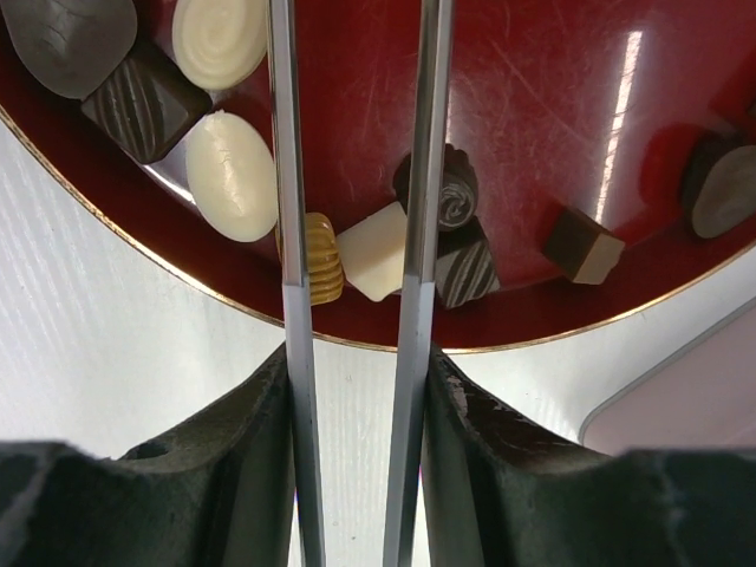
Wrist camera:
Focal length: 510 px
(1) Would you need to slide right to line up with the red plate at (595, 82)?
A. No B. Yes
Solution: B
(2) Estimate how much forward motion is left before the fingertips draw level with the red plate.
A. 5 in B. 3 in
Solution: B
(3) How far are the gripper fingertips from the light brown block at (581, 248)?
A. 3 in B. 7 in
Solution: A
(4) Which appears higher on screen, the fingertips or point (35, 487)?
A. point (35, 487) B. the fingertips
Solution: B
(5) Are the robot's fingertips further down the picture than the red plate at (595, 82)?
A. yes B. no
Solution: A
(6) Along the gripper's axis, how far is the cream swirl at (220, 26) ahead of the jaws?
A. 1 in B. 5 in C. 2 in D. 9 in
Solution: C
